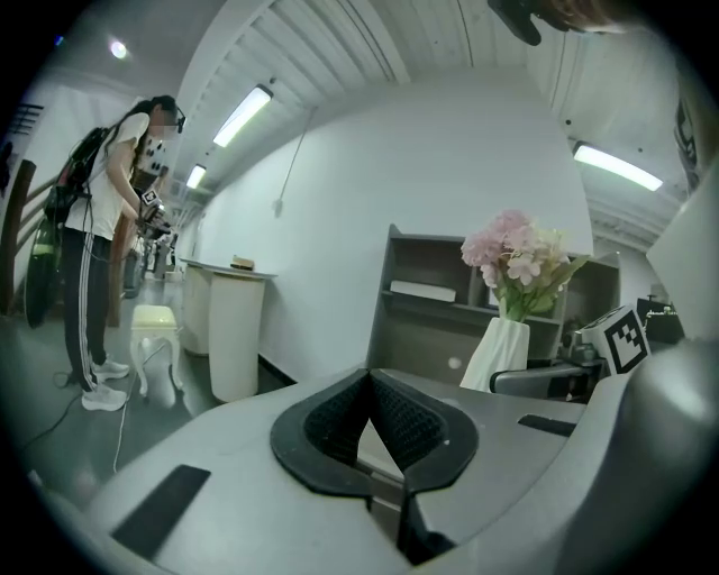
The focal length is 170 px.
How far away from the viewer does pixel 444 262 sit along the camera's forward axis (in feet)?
2.04

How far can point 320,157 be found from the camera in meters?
1.03

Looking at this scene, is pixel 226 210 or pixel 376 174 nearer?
pixel 376 174

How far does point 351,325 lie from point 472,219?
0.71m

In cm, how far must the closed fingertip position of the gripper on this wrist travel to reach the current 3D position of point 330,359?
81.8

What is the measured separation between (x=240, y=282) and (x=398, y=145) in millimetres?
1104

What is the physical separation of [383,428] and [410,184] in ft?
2.91

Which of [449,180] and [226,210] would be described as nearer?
[449,180]

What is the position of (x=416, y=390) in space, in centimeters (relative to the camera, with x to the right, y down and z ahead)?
(2.9, 5.4, 8.0)

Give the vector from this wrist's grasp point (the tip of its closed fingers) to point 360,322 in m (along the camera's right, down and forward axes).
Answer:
(-0.014, 0.107, 0.672)

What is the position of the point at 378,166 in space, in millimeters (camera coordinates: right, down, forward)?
(91, -667, 807)

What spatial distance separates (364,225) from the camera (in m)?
0.81

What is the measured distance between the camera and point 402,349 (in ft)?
2.22

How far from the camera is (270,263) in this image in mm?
1162

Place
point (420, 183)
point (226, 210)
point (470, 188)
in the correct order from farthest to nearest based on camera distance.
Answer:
point (226, 210) → point (420, 183) → point (470, 188)

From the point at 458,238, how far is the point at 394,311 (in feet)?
1.24

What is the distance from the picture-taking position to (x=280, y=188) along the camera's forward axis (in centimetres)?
122.4

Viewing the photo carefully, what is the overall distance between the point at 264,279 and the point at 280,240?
41.0cm

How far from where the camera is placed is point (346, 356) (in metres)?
0.80

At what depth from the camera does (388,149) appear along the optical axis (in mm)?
787

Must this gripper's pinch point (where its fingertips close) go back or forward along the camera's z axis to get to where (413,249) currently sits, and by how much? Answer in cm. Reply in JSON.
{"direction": "forward", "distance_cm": 57.1}

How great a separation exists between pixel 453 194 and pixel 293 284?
3.222 feet

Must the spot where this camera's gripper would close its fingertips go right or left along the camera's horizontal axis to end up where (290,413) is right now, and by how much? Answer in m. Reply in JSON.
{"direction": "left", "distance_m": 0.037}

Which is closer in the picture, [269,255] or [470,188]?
[470,188]

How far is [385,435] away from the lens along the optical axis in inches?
3.21

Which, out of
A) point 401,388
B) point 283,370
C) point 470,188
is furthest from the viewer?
point 283,370

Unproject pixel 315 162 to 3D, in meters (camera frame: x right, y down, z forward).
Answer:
(-0.339, -0.932, 1.056)
